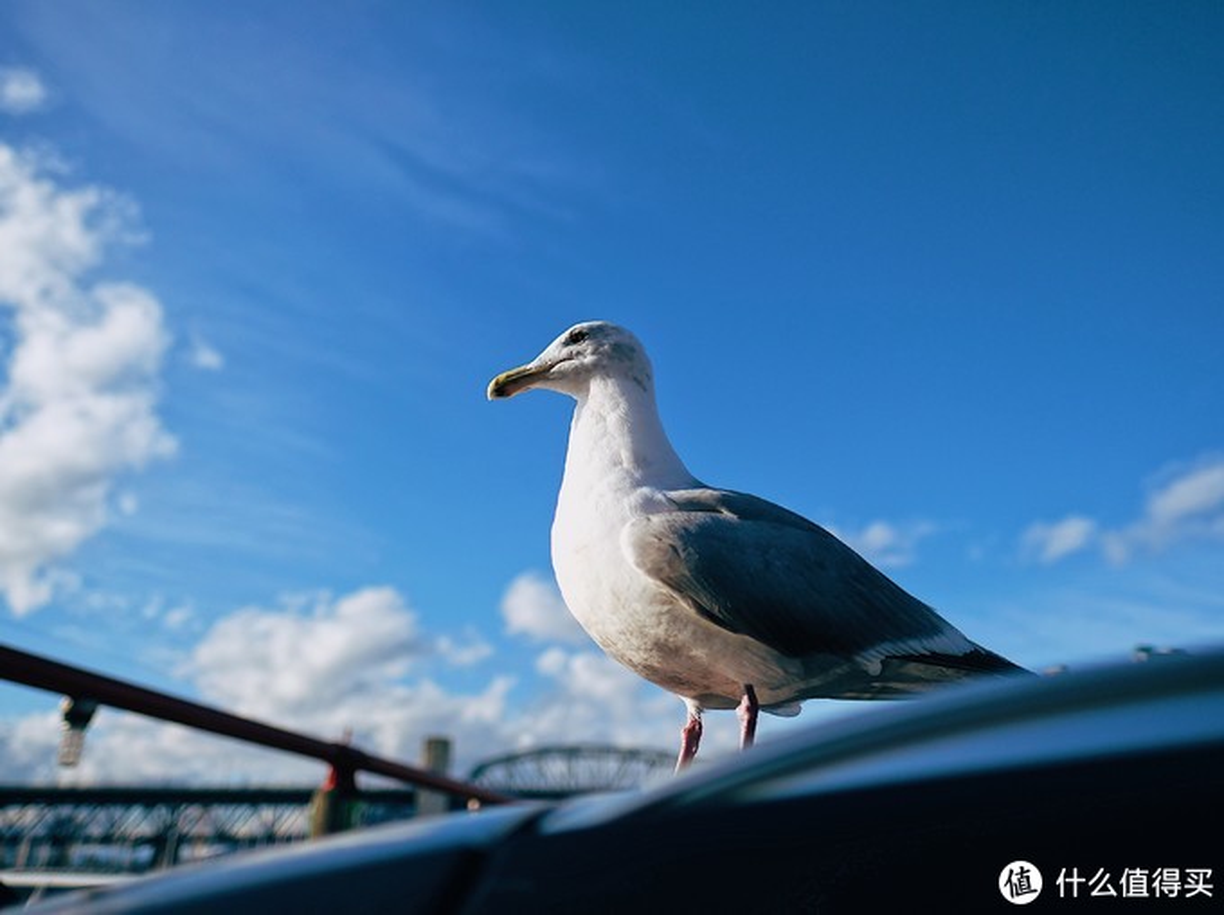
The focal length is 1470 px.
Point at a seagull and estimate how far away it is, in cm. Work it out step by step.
Position in the image: (715, 564)
Edges: (494, 380), (909, 694)
Size in pixels = √((909 - 494)² + (694 - 380)²) = 520 px
Real size ≈ 46.0 cm
Depth = focal length × real size / size in pixels = 1470 × 46.0 / 520 = 130.0 cm
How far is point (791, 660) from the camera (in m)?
1.259
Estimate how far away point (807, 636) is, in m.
1.280
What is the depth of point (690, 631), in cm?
122.9
